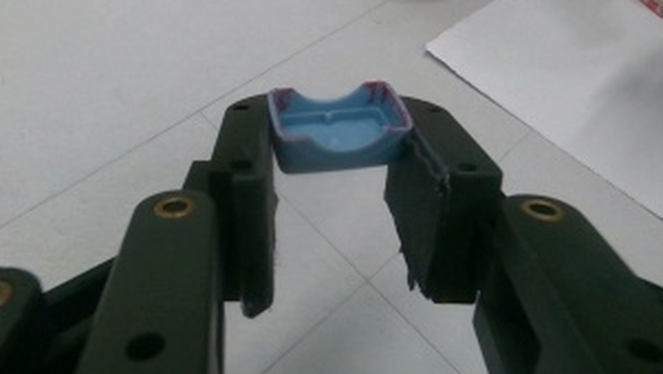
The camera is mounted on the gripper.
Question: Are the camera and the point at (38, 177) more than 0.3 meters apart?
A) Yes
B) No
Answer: B

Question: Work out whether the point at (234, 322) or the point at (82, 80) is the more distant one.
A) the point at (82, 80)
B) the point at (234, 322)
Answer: A

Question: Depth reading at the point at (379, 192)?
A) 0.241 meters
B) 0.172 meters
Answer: B

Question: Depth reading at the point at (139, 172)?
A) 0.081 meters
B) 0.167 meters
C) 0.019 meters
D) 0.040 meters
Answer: B

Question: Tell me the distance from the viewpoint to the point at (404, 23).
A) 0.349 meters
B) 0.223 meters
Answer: B

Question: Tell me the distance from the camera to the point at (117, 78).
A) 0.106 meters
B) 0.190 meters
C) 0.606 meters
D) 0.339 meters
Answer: B

